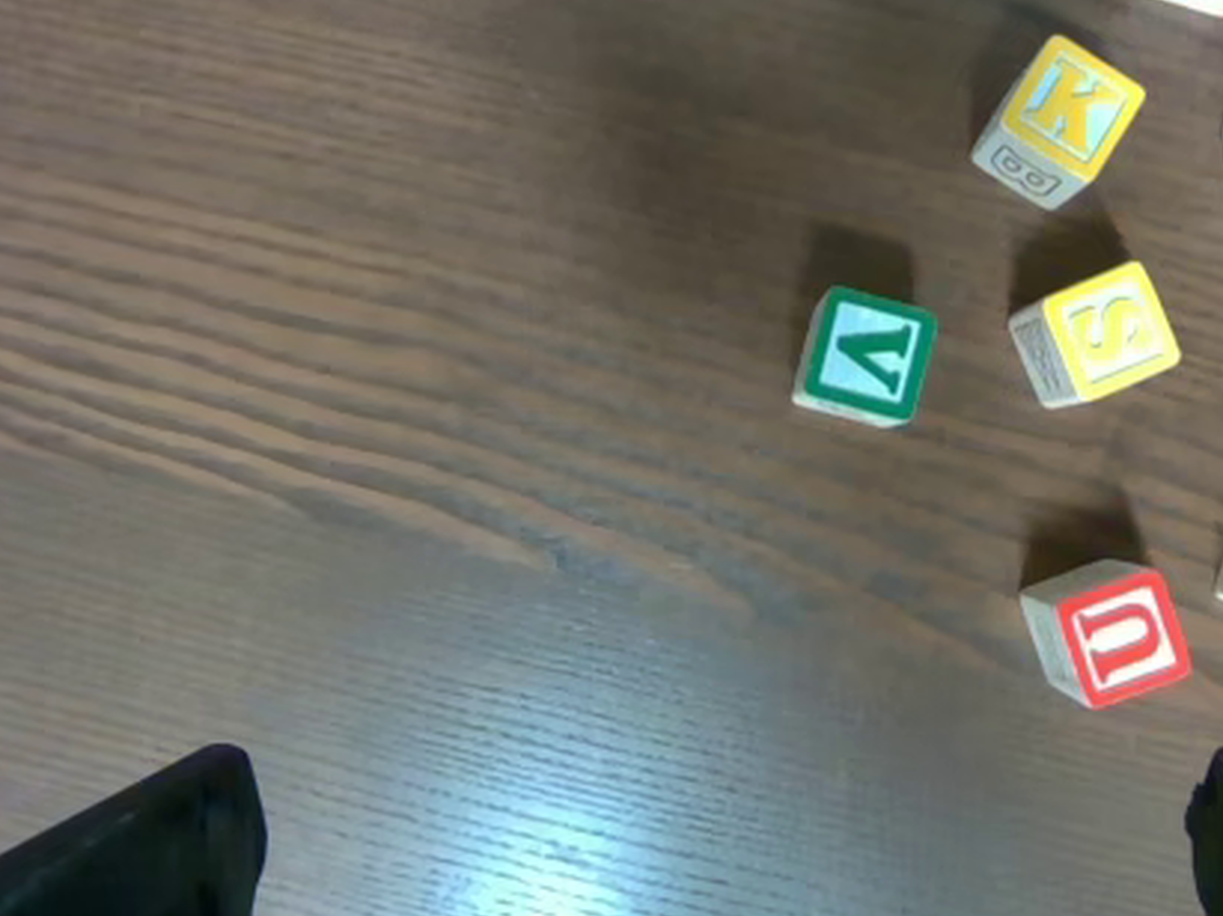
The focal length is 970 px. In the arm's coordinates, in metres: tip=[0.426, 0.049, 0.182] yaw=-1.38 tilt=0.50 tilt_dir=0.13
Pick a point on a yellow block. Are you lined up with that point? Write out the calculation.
Yellow block: at (1072, 108)
Where the gripper would land: (691, 608)
Gap right in the image ≈ 0.101 m
Gap up in the image ≈ 0.138 m
Image right, in the arm's axes = (cos(yaw), sin(yaw)) = (cos(-1.38), sin(-1.38)) = (0.190, -0.982)
Image up, in the arm's axes = (-sin(yaw), cos(yaw)) = (0.982, 0.190)
Move = gap right * image right + gap up * image up = 0.101 * (0.190, -0.982) + 0.138 * (0.982, 0.190) = (0.155, -0.073) m
Goal = tip + move = (0.426, 0.049) + (0.155, -0.073) = (0.581, -0.024) m
Length of the move = sqrt(0.155^2 + (-0.073)^2) = 0.171 m
Lined up (within 0.02 m)? 0.171 >= 0.02, so no
